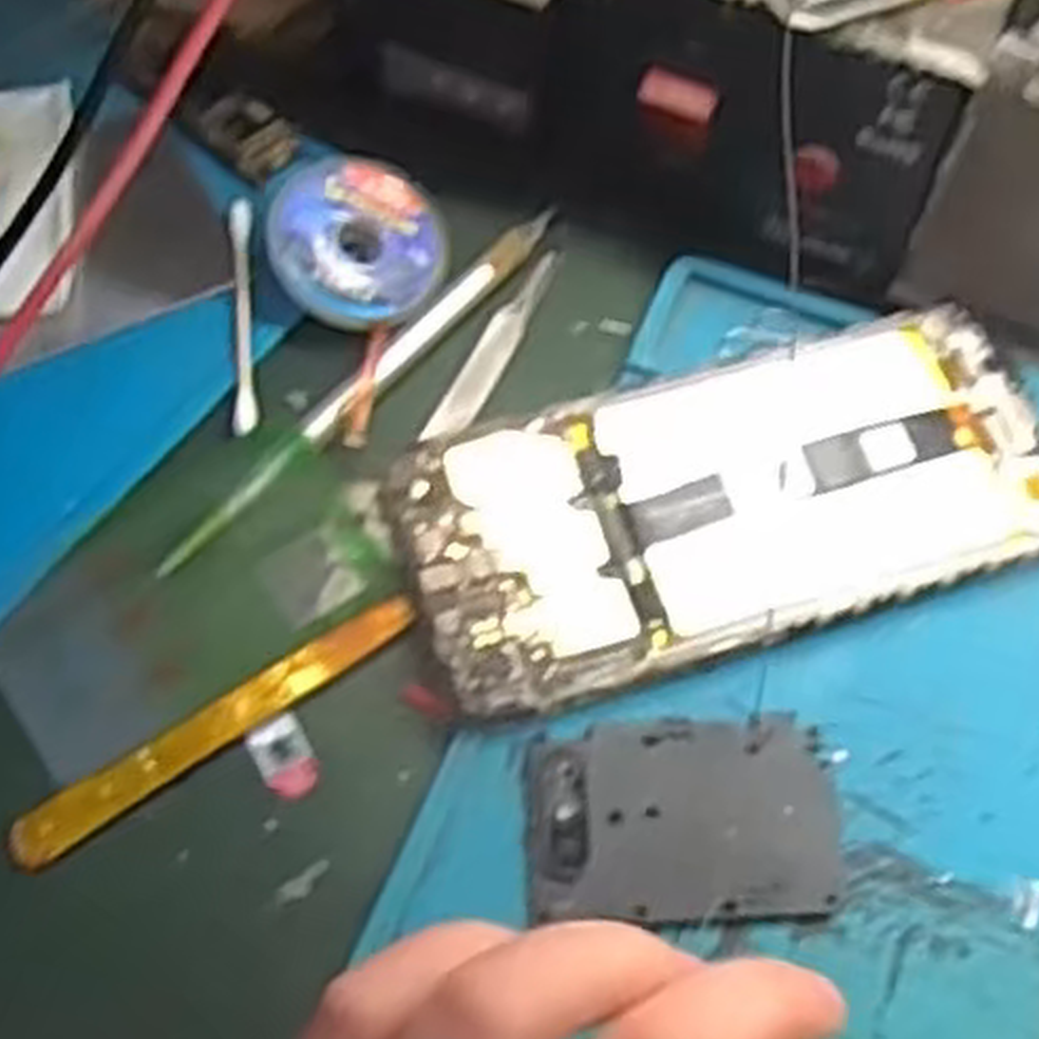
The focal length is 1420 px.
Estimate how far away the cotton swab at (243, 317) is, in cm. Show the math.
Edge pixels: (240, 198), (246, 437)
Real size ~ 6.1 cm
Size in pixels = sqrt((246 - 240)**2 + (437 - 198)**2) = 239 px
Depth = focal length * real size / size in pixels = 1420 * 6.1 / 239 = 36.2 cm
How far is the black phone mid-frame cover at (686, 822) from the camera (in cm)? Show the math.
Edge pixels: (524, 832), (841, 815)
Real size ~ 6.8 cm
Size in pixels = sqrt((841 - 524)**2 + (832 - 815)**2) = 317 px
Depth = focal length * real size / size in pixels = 1420 * 6.8 / 317 = 30.5 cm
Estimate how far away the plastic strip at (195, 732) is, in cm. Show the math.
Edge pixels: (10, 855), (408, 601)
Real size ~ 10.4 cm
Size in pixels = sqrt((408 - 10)**2 + (855 - 601)**2) = 472 px
Depth = focal length * real size / size in pixels = 1420 * 10.4 / 472 = 31.3 cm
